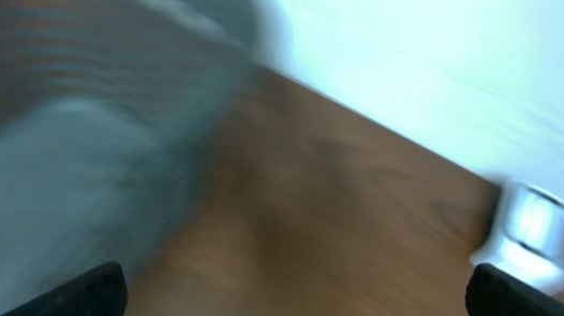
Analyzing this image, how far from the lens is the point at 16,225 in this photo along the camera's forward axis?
14.66 inches

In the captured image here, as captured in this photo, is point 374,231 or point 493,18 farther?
point 374,231

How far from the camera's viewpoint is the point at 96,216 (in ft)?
1.285

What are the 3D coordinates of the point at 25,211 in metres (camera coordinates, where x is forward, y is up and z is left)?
(0.381, -0.058, 0.274)

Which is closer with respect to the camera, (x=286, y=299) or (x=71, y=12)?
(x=71, y=12)

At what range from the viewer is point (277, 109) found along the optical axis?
1.863 ft

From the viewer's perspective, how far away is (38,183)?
0.398m

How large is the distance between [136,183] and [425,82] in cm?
41.4

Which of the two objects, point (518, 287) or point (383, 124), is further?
point (383, 124)

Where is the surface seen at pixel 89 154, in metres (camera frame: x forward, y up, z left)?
(0.426, 0.004, 0.230)

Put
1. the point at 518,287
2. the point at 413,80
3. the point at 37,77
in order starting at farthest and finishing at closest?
the point at 413,80, the point at 37,77, the point at 518,287

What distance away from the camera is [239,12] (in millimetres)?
284

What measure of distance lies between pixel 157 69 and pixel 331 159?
28.1 cm

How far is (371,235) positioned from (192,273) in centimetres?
23.9

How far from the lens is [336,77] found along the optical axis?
0.576 metres

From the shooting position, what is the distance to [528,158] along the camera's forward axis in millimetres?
511

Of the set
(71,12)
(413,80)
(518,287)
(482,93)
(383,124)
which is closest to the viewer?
(518,287)

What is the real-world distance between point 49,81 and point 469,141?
1.916 ft

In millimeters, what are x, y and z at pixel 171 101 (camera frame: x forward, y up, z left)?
(398, 63, 124)

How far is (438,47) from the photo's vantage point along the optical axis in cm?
46.0

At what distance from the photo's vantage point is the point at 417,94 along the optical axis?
0.526 m

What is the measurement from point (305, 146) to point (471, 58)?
0.843ft

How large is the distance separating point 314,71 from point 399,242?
0.995 feet
